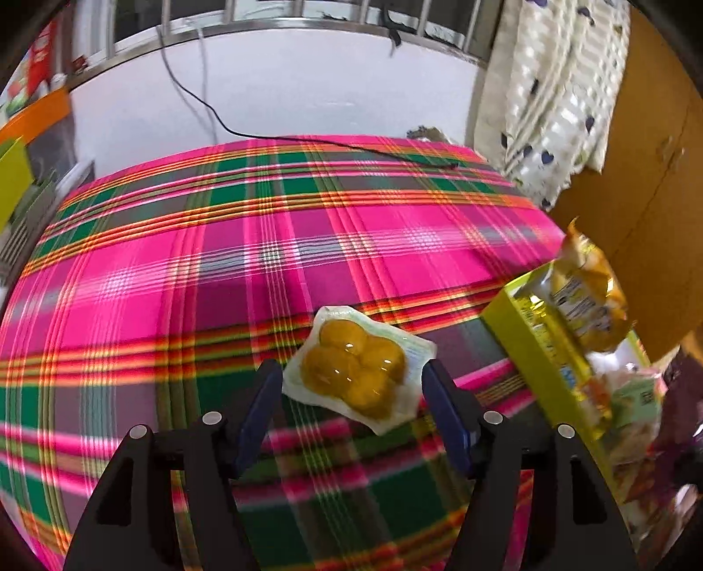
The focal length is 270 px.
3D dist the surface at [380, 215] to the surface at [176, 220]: 19.7cm
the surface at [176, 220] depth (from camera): 21.2cm
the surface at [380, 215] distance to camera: 24.7cm
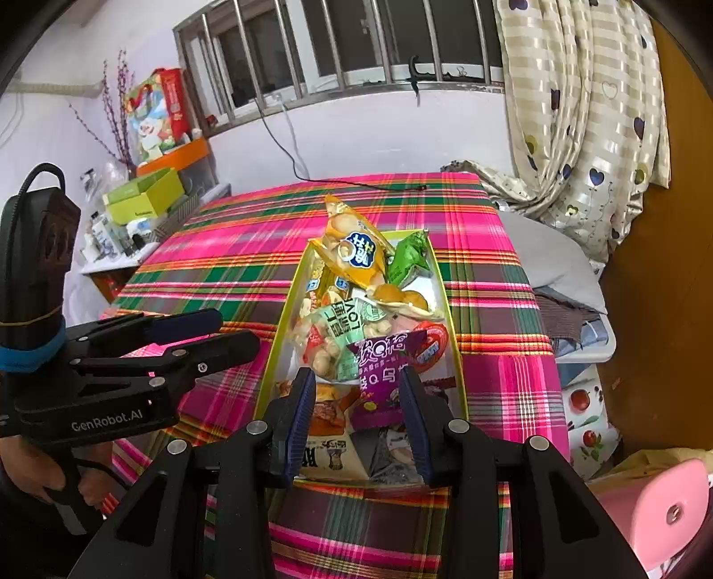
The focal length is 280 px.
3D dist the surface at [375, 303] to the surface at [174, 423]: 17.3cm
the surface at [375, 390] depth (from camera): 16.6cm
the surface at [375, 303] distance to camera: 22.4cm
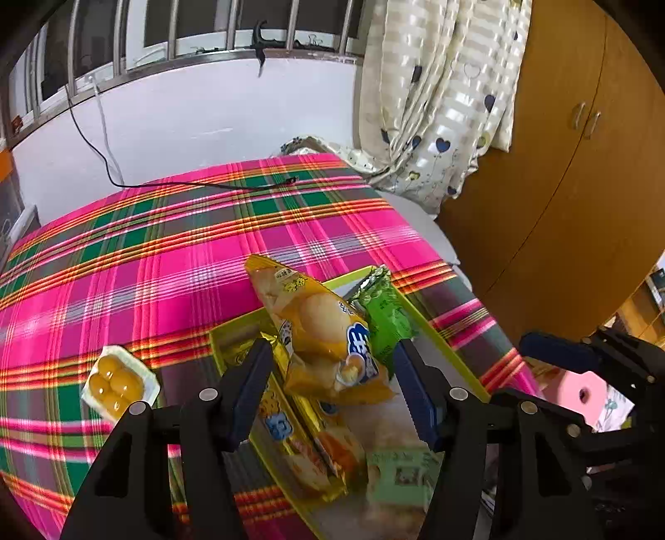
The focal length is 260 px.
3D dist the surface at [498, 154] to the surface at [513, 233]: 27.6cm
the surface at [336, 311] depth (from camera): 13.7cm
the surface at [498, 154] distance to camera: 65.6cm
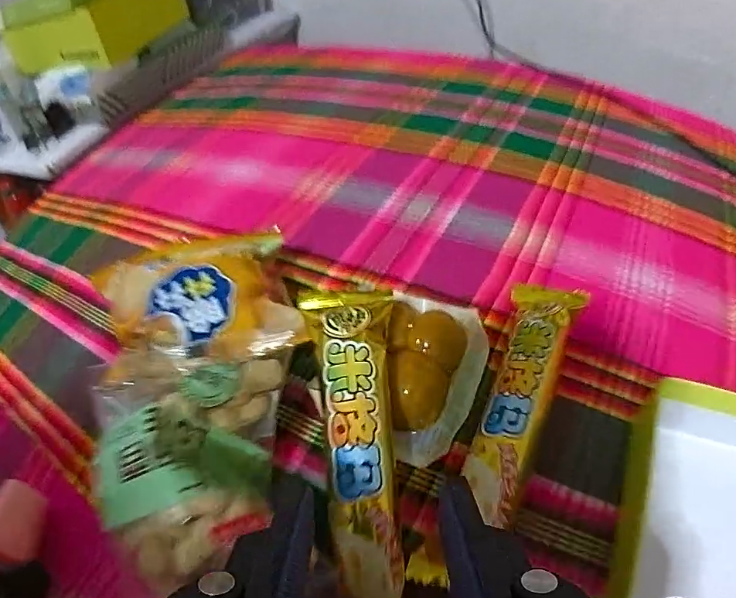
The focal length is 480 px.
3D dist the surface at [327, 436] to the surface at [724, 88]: 65.3cm
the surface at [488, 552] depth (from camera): 8.0cm
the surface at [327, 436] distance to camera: 15.2cm
